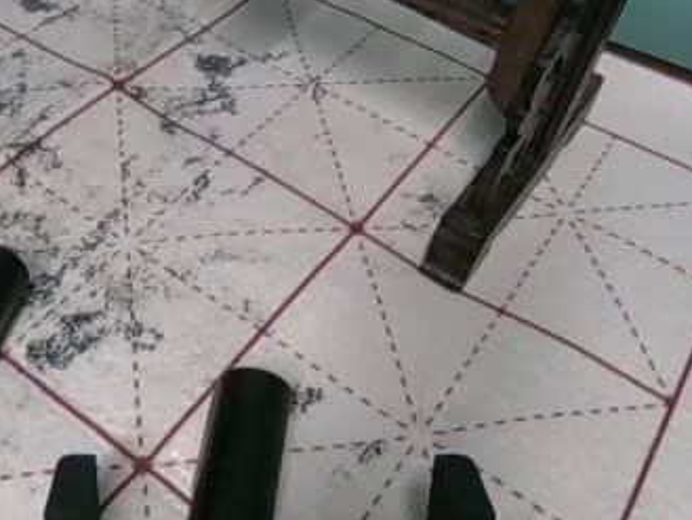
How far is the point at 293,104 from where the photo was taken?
29.5 cm

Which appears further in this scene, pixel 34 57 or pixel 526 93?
pixel 34 57

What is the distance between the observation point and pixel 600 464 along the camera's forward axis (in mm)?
223

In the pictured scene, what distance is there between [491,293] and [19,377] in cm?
13.6

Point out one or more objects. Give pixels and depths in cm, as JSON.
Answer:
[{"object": "half-covered marker", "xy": [245, 422], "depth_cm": 19.6}]

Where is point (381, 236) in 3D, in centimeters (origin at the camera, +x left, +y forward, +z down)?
(-1.0, 26.1, -0.7)

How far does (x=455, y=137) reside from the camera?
29.7cm

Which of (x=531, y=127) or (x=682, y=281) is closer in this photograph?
(x=531, y=127)

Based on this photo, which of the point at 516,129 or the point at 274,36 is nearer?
the point at 516,129

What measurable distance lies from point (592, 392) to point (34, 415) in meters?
0.15

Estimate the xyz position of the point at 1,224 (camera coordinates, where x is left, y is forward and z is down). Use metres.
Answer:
(0.104, 0.238, -0.011)

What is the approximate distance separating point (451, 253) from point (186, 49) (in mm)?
133

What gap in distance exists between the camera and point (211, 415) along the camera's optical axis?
0.20 metres

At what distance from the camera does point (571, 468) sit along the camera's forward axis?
0.22 meters

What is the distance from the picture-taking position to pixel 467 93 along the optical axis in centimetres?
31.5

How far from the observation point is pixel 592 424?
0.755 feet

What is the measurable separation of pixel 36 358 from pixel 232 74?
0.14 meters

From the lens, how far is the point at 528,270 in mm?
261
